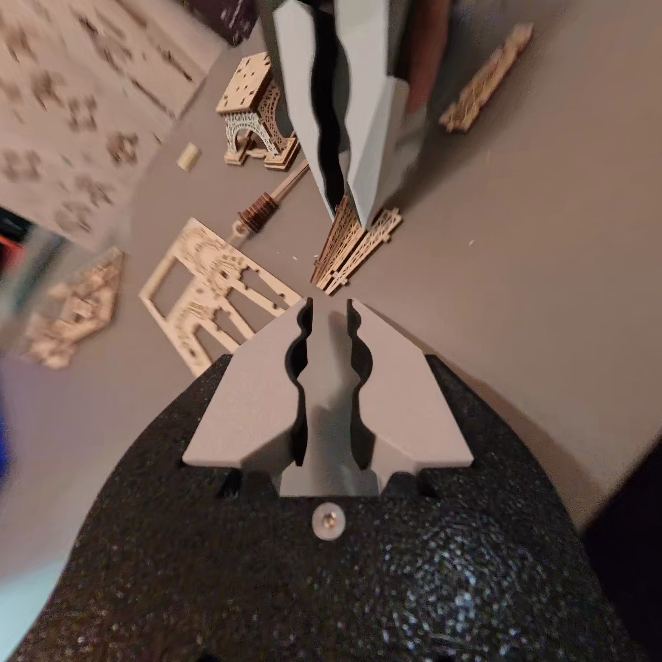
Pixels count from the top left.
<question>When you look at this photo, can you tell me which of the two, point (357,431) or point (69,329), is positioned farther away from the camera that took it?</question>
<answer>point (69,329)</answer>
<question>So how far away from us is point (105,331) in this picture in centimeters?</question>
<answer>28 centimetres</answer>
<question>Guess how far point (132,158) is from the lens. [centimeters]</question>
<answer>33 centimetres</answer>
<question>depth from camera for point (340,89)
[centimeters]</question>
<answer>15 centimetres</answer>
